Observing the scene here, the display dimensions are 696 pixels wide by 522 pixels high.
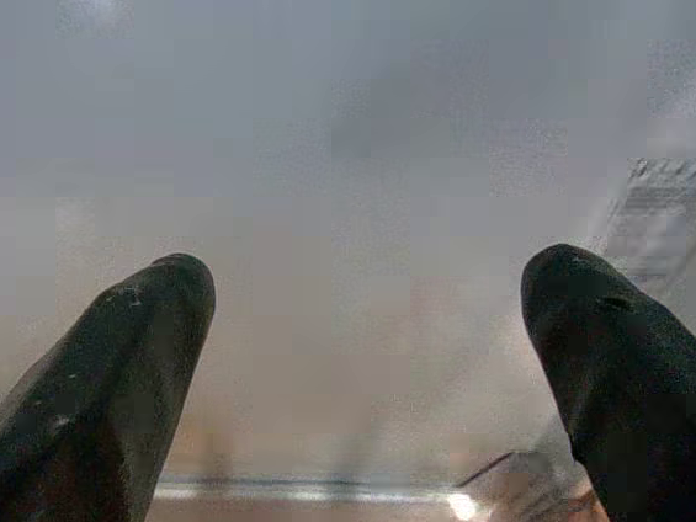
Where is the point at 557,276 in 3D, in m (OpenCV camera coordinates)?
(0.038, 0.003, 0.092)

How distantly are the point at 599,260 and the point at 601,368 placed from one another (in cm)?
2.9

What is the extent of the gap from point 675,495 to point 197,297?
0.08 meters

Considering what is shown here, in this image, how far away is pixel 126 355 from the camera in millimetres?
64

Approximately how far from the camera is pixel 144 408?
0.07m

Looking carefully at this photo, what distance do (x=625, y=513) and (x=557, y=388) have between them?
22mm

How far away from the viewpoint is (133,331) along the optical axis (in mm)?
67

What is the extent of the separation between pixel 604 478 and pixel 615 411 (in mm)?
11

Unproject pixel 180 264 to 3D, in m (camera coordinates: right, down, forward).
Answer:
(-0.031, 0.001, 0.090)

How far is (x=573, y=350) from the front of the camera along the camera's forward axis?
3.21 inches

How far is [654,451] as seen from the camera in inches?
2.51

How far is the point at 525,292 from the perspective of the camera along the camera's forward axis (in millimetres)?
104

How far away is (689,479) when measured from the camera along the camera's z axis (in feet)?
0.20

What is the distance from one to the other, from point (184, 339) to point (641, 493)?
0.07 metres

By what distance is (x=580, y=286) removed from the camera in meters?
0.09

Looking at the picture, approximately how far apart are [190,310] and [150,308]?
0.02m

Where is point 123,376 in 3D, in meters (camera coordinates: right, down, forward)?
(-0.028, 0.014, 0.062)

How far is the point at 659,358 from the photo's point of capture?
0.07 meters
